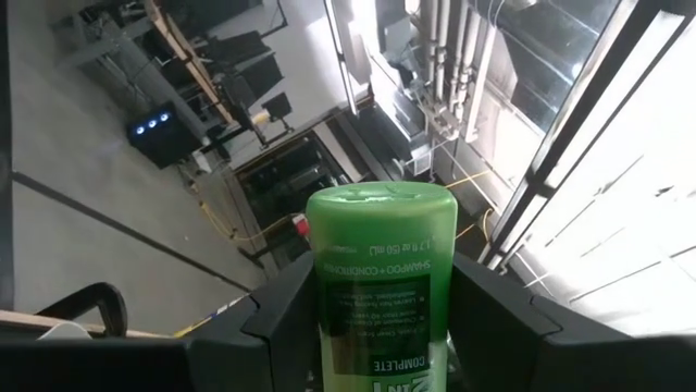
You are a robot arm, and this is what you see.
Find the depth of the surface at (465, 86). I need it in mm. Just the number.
3351

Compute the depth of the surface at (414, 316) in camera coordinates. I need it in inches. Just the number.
3.5

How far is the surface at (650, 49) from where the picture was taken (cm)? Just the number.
116.2

